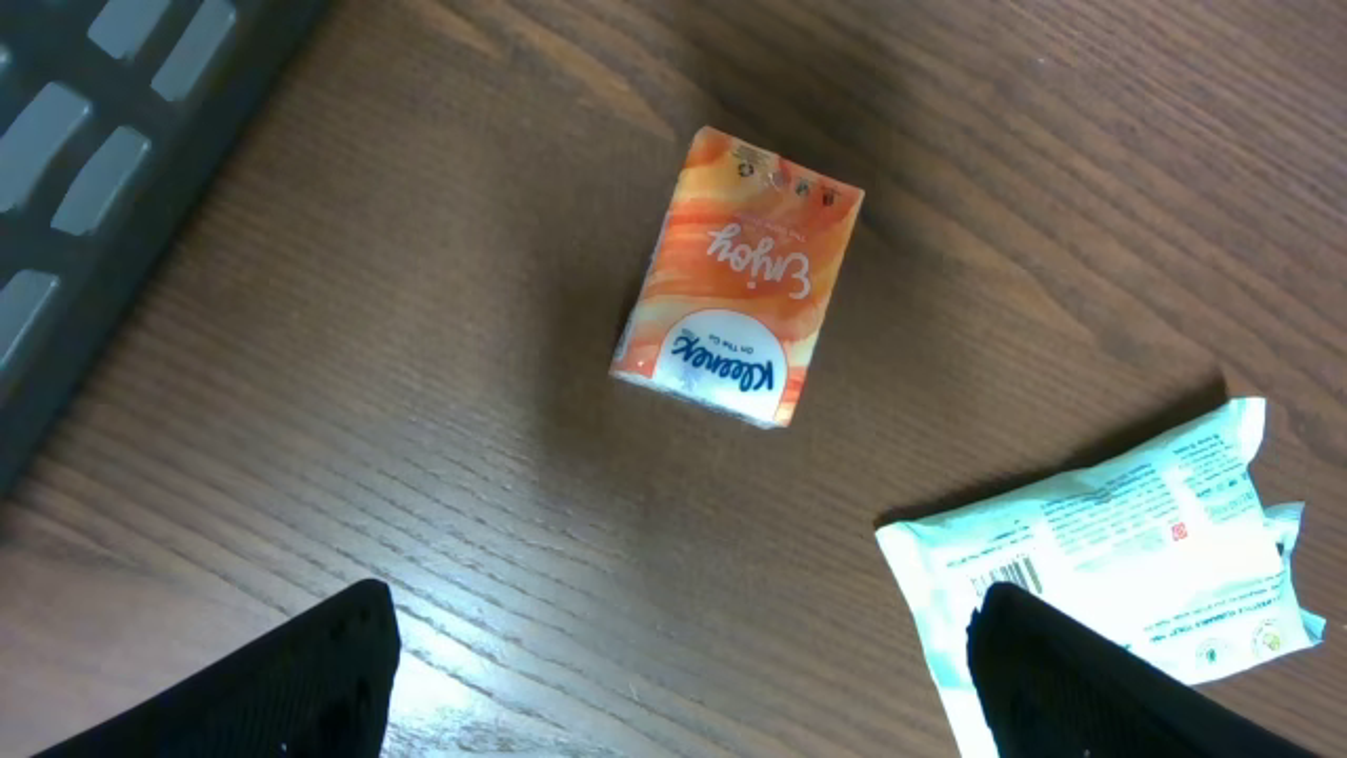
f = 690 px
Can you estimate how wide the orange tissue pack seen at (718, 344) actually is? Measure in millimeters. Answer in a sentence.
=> Measured across, the orange tissue pack seen at (718, 344) comes to 51 mm.
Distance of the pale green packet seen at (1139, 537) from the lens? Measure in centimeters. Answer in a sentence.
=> The pale green packet seen at (1139, 537) appears at a camera distance of 20.8 cm.
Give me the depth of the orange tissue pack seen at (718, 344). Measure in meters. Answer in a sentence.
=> Relative to the camera, the orange tissue pack seen at (718, 344) sits at a depth of 0.190 m.
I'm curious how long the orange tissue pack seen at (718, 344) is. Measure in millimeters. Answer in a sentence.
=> Taking its longest dimension, the orange tissue pack seen at (718, 344) measures about 74 mm.
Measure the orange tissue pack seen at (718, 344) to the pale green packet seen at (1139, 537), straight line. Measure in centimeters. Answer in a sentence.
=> distance from the orange tissue pack seen at (718, 344) to the pale green packet seen at (1139, 537) is roughly 14.4 cm
